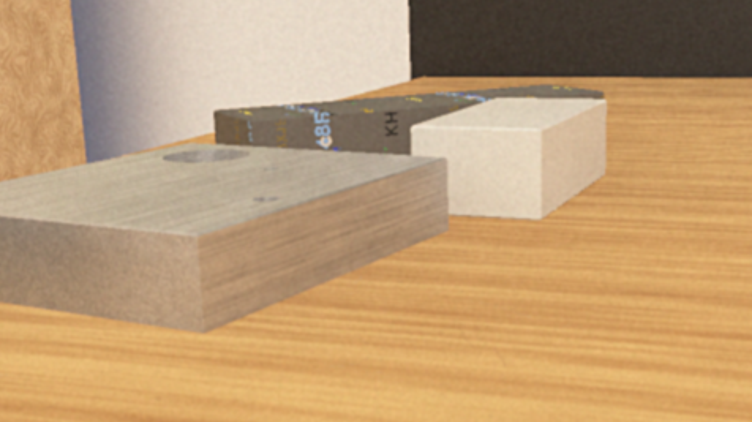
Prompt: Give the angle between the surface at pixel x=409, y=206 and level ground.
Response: About 90 deg

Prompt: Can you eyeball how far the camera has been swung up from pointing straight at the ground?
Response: About 79 deg

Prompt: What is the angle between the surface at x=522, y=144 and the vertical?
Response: About 0 deg

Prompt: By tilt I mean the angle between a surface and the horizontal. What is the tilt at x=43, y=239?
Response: About 90 deg

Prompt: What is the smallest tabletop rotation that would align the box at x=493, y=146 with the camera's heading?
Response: About 24 deg

